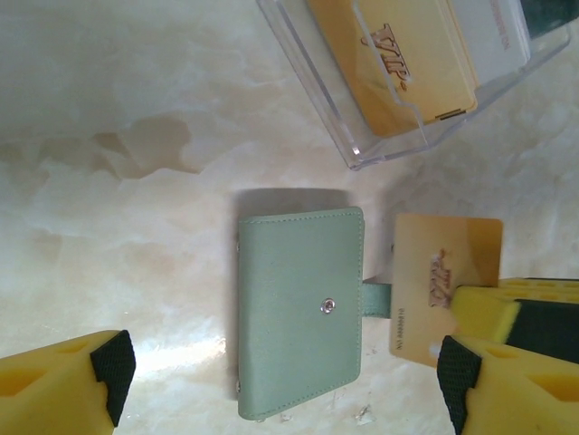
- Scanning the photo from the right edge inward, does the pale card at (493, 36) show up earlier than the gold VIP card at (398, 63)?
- yes
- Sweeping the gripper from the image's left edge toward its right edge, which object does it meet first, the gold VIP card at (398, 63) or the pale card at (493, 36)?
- the gold VIP card
